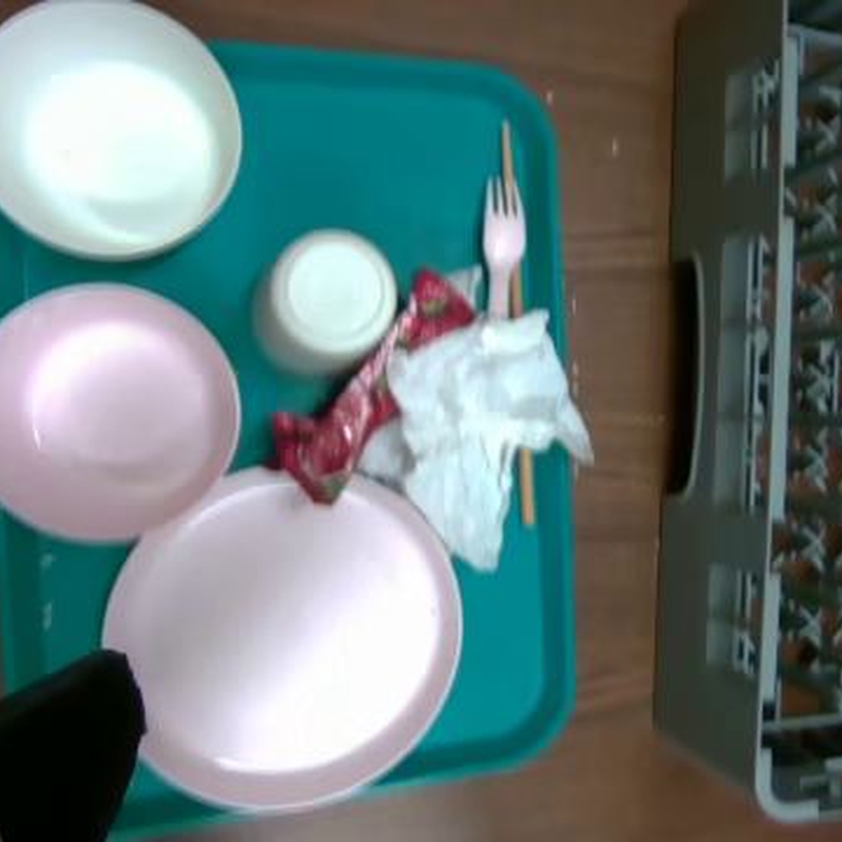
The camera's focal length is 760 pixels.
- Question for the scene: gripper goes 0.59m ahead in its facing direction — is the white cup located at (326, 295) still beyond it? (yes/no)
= No
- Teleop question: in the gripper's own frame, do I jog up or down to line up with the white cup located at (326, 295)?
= down
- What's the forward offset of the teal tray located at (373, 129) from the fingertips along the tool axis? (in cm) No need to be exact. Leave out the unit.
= 39
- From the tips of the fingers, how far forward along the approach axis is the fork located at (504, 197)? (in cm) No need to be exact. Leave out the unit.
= 39
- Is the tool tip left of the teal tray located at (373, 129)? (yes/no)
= No
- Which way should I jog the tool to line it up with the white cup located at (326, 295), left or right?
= left
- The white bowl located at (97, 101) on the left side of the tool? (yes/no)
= Yes
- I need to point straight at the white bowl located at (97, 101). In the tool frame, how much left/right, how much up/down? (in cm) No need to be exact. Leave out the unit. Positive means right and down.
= [-21, -5]
